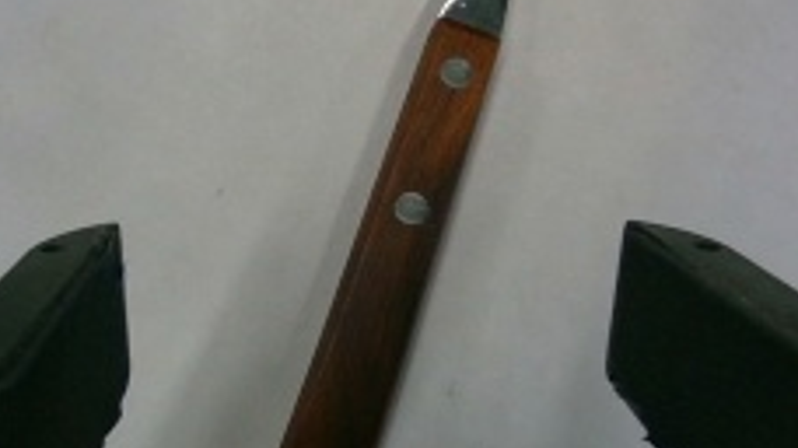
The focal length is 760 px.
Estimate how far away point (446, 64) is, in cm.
14.0
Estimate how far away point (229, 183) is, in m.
0.145
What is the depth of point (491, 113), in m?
0.148
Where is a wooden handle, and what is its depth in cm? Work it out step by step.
Location: (330, 446)
Edges: (343, 277), (419, 302)
Apparent span = √((419 - 343)² + (302 - 277)²) = 80 px
Physical span ≈ 1.4 cm
Depth = focal length · physical span / apparent span = 760 · 1.4 / 80 = 13.3 cm
